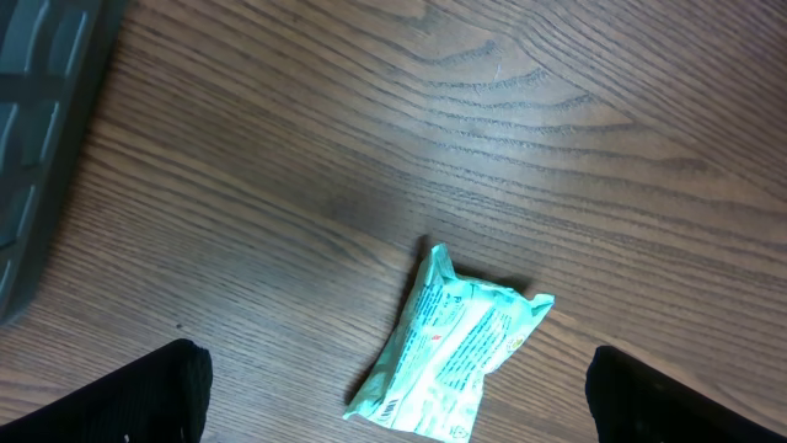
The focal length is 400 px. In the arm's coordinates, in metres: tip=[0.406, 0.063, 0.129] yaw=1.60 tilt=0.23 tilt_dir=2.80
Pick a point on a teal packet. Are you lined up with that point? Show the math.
Teal packet: pixel (469, 320)
Going straight down, the gripper lands at: (372, 224)
Error right in the image ≈ 0.051 m
Error up in the image ≈ -0.045 m
Image right, in the arm's axes = (cos(yaw), sin(yaw)) = (cos(1.60), sin(1.60)) = (-0.029, 1.000)
Image up, in the arm's axes = (-sin(yaw), cos(yaw)) = (-1.000, -0.029)
Move = error right × image right + error up × image up = 0.051 × (-0.029, 1.000) + (-0.045) × (-1.000, -0.029) = (0.044, 0.052) m
New position = tip + move = (0.406, 0.063) + (0.044, 0.052) = (0.450, 0.115) m
Distance to move = √(0.044² + 0.052²) = 0.068 m
Lined up (within 0.02 m)? 0.068 ≥ 0.02, so no
